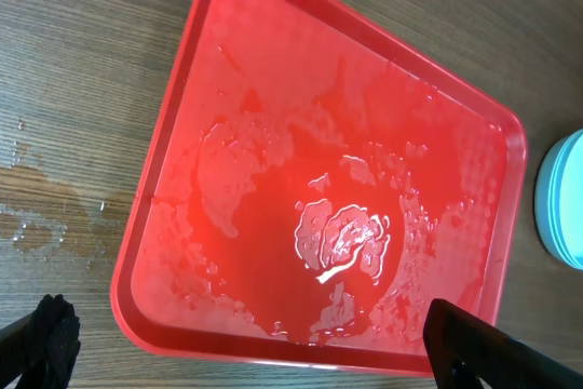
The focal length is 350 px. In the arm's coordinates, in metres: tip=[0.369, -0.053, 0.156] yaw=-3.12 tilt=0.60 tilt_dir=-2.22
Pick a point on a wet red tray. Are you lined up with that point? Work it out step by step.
Wet red tray: pixel (323, 215)
Going straight down, the gripper lands at: (156, 242)
Error right in the picture ~ 0.142 m
Error up in the picture ~ 0.018 m
Picture right, in the arm's axes = (cos(yaw), sin(yaw)) = (cos(-3.12), sin(-3.12)) = (-1.000, -0.022)
Picture up, in the arm's axes = (-sin(yaw), cos(yaw)) = (0.022, -1.000)
Move = error right * picture right + error up * picture up = 0.142 * (-1.000, -0.022) + 0.018 * (0.022, -1.000) = (-0.142, -0.021) m
New position = tip + move = (0.369, -0.053) + (-0.142, -0.021) = (0.227, -0.074) m
Length of the move = sqrt((-0.142)**2 + (-0.021)**2) = 0.144 m
Lined up (within 0.02 m)? 0.144 >= 0.02, so no
